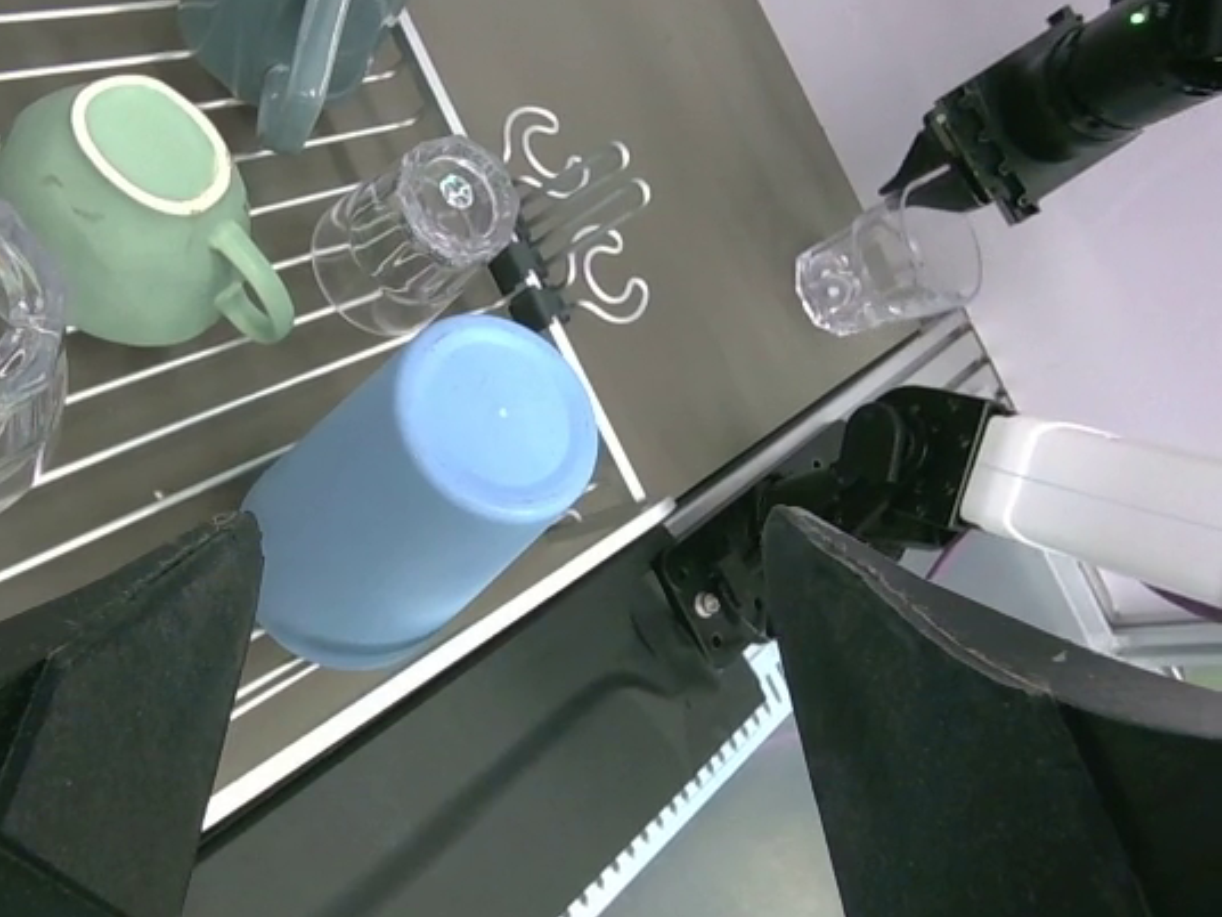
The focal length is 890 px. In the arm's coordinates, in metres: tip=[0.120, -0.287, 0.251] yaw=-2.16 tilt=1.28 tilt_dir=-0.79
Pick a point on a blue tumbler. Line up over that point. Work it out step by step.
Blue tumbler: at (443, 466)
Spot straight below the gripper: (176, 644)
Offset right in the image: about 0.020 m
Offset up in the image: about 0.031 m
Image right, in the arm's axes = (cos(yaw), sin(yaw)) = (cos(-2.16), sin(-2.16)) = (-0.556, -0.831)
Image up, in the arm's axes = (-sin(yaw), cos(yaw)) = (0.831, -0.556)
Move = offset right * image right + offset up * image up = 0.020 * (-0.556, -0.831) + 0.031 * (0.831, -0.556) = (0.015, -0.034) m
Target = tip + move = (0.120, -0.287) + (0.015, -0.034) = (0.135, -0.321) m
Length of the move = sqrt(0.015^2 + (-0.034)^2) = 0.037 m
Lined up to begin with (within 0.02 m)? 0.037 >= 0.02, so no
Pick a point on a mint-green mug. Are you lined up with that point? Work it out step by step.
Mint-green mug: at (115, 169)
Spot straight below the gripper: (176, 644)
Offset right in the image: about -0.059 m
Offset up in the image: about 0.128 m
Image right, in the arm's axes = (cos(yaw), sin(yaw)) = (cos(-2.16), sin(-2.16)) = (-0.556, -0.831)
Image up, in the arm's axes = (-sin(yaw), cos(yaw)) = (0.831, -0.556)
Move = offset right * image right + offset up * image up = -0.059 * (-0.556, -0.831) + 0.128 * (0.831, -0.556) = (0.139, -0.022) m
Target = tip + move = (0.120, -0.287) + (0.139, -0.022) = (0.259, -0.309) m
Length of the move = sqrt(0.139^2 + (-0.022)^2) = 0.141 m
Lined up (within 0.02 m)? 0.141 >= 0.02, so no
